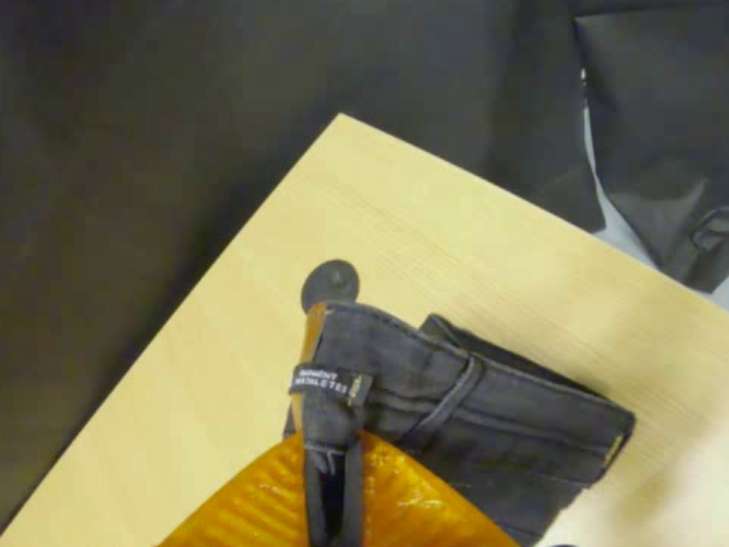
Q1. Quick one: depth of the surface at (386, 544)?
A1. Approximately 87 millimeters.

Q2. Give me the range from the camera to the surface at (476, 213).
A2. Approximately 352 millimeters.

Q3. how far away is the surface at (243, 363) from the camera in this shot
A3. Approximately 418 millimeters.

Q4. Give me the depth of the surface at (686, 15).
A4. Approximately 464 millimeters.

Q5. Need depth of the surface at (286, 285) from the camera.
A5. Approximately 427 millimeters.

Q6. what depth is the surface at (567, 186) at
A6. Approximately 884 millimeters.

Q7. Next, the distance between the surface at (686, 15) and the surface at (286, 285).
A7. Approximately 658 millimeters.

